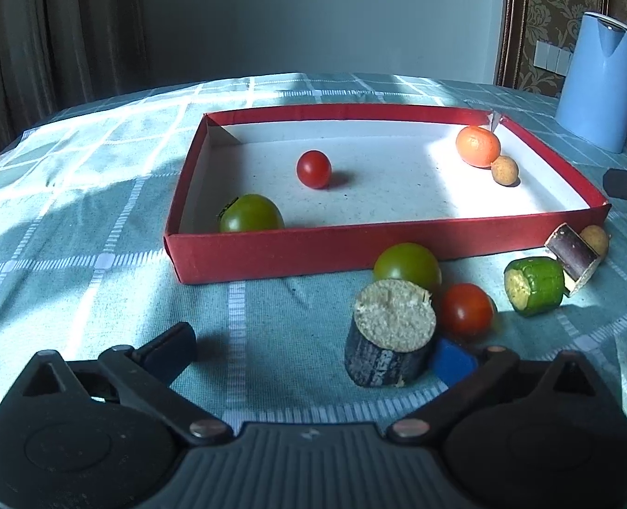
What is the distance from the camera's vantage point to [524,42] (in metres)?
0.770

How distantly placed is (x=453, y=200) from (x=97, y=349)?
25.6 centimetres

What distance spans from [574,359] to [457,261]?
4.95 inches

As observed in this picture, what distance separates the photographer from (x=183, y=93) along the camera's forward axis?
0.483 metres

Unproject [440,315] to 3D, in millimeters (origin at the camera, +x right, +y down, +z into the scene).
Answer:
(60, 29, 155)

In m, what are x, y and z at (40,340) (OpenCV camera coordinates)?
(-0.148, 0.048, 0.140)

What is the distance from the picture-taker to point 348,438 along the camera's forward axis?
0.193 feet

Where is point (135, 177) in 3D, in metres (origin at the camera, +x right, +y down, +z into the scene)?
(-0.156, -0.067, 0.270)

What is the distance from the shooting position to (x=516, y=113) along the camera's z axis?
18.31 inches

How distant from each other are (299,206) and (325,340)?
0.352ft

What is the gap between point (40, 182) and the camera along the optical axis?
0.270 m

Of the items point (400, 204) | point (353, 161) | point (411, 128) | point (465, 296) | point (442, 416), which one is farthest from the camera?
point (411, 128)

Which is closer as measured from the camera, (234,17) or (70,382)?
(70,382)

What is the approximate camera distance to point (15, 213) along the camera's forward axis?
0.229 m

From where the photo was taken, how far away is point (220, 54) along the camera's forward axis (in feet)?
3.362

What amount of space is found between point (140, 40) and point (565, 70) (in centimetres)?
148.6

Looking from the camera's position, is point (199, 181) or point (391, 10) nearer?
point (199, 181)

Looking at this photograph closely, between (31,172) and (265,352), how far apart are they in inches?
14.24

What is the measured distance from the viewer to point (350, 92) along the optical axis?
0.450m

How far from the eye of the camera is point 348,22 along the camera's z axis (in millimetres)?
927

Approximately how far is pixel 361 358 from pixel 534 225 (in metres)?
0.144

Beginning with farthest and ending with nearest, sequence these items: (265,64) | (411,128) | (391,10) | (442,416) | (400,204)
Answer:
(265,64), (391,10), (411,128), (400,204), (442,416)

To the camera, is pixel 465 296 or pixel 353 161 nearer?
pixel 465 296
